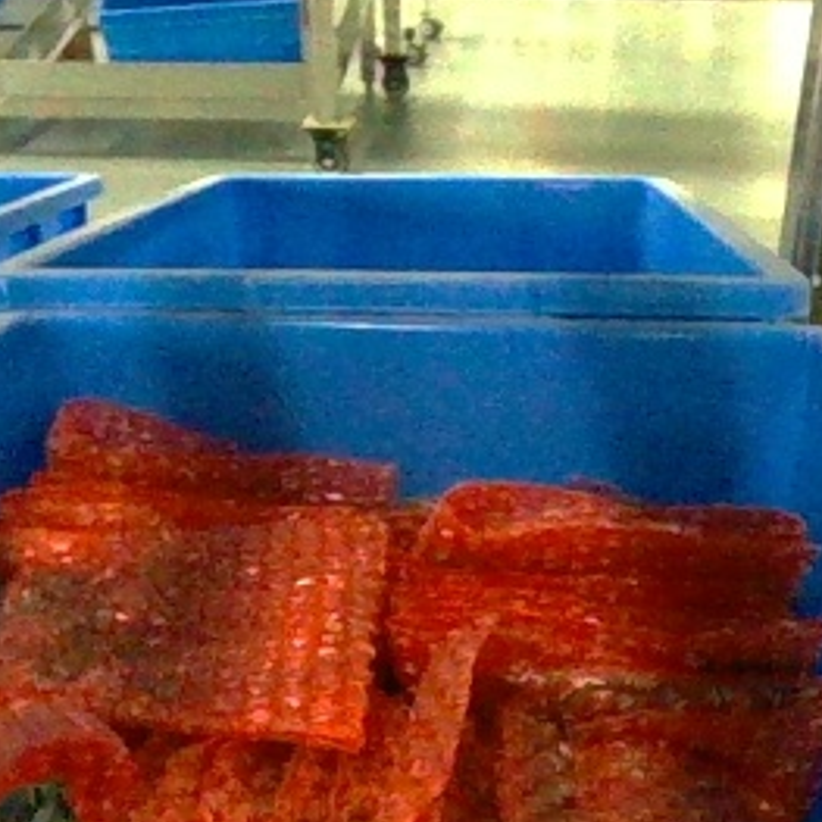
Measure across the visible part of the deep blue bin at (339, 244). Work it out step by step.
Actual span ≈ 35.2 cm
Edges: (55, 241), (767, 250)
Apparent span = √((767 − 55)² + (250 − 241)²) = 712 px
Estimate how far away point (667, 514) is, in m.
0.443
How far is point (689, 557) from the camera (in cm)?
43.4
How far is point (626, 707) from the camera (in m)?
0.411
